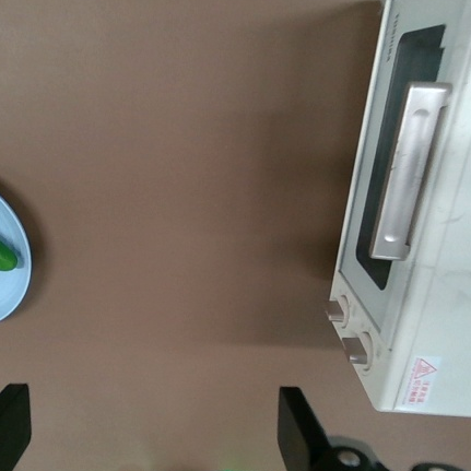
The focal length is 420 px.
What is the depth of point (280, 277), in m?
0.555
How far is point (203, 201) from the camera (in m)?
0.519
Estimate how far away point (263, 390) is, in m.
0.626
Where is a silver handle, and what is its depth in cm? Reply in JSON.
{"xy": [425, 99], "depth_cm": 29.1}
